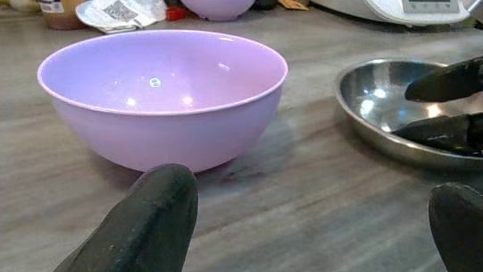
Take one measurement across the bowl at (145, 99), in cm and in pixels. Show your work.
Actual size ≈ 11.4 cm
Edge pixels: (50, 98), (278, 102)
Apparent size = sqrt((278 - 50)^2 + (102 - 98)^2) = 228 px
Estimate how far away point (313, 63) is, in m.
0.42
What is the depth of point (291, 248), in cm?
18.6
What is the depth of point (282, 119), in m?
0.30
